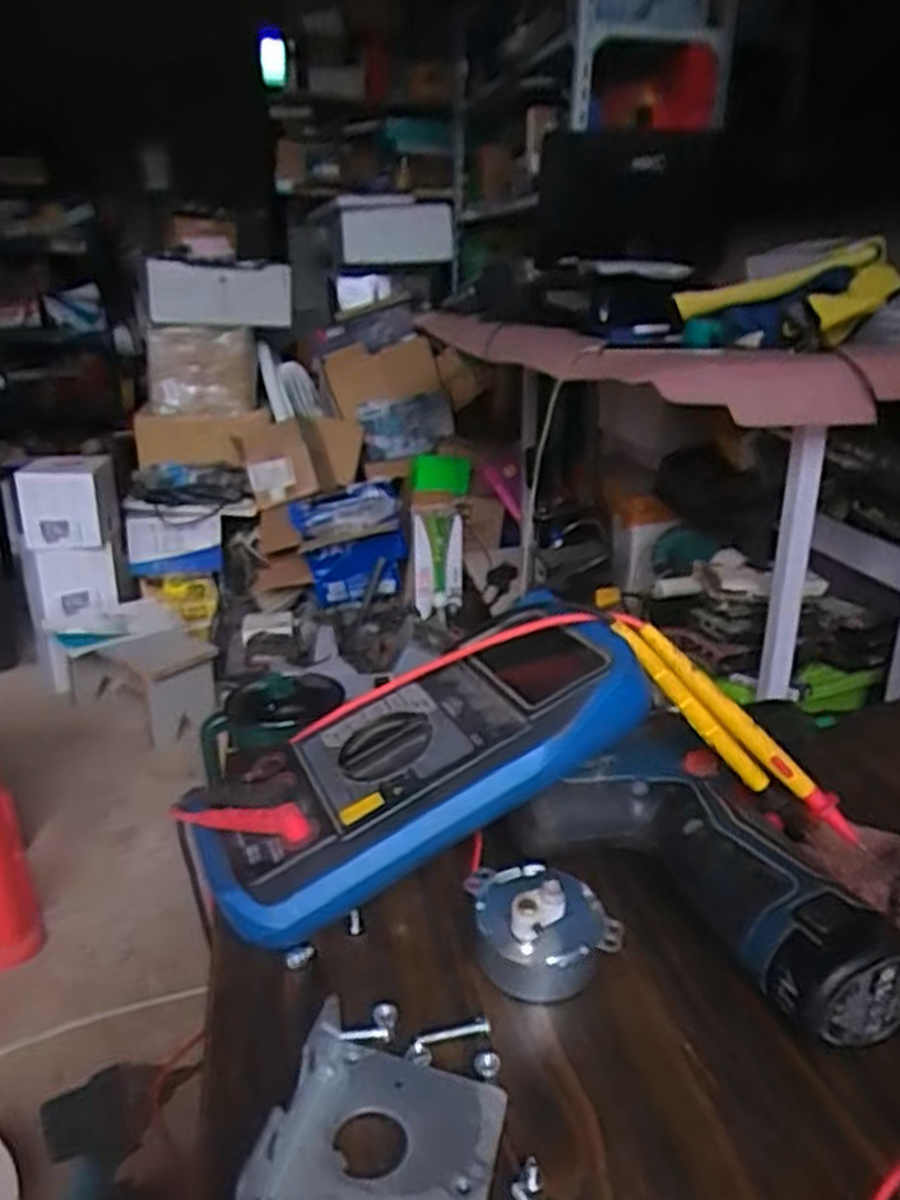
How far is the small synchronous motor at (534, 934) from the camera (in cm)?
34.0
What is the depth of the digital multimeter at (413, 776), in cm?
37.9
